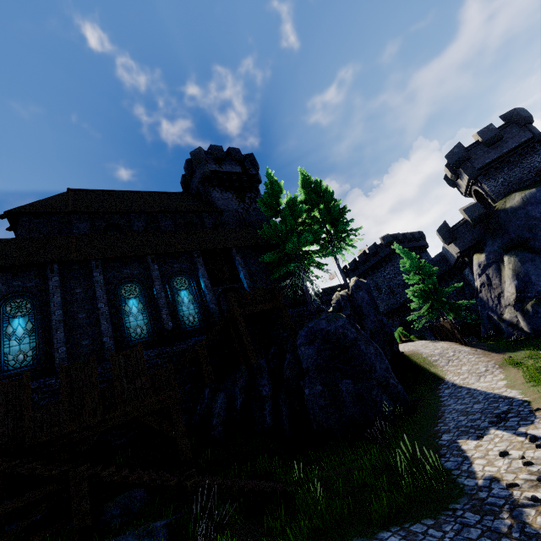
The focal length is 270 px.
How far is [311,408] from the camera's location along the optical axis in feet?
47.4

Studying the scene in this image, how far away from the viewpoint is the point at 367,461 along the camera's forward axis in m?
9.52

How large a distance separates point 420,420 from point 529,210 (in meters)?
20.1

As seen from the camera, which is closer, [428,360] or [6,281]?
[6,281]

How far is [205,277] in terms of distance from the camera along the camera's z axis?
18.2m

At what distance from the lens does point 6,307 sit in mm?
13258

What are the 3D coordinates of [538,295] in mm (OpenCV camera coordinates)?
(18604, 1729, 18750)

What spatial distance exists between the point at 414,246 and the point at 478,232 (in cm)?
2035

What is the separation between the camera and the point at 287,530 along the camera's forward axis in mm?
6629

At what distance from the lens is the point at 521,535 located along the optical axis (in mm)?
4848

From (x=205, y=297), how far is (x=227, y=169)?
17141mm

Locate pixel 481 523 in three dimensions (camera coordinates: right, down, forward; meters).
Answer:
(4.24, 5.09, 5.43)

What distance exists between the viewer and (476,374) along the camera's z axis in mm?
15172

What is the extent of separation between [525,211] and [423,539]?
2591 centimetres

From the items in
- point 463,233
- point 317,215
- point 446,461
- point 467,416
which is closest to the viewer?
point 446,461

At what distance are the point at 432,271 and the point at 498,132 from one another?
1401 centimetres

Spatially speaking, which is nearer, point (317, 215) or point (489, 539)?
point (489, 539)

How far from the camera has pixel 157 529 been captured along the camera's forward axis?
7043 millimetres

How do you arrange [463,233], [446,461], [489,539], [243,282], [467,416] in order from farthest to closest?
[463,233] → [243,282] → [467,416] → [446,461] → [489,539]

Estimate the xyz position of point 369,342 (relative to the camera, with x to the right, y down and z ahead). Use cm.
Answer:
(557, 405, 1516)

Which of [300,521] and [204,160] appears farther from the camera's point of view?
[204,160]

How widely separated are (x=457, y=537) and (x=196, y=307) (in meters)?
15.1

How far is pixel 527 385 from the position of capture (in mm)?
11305
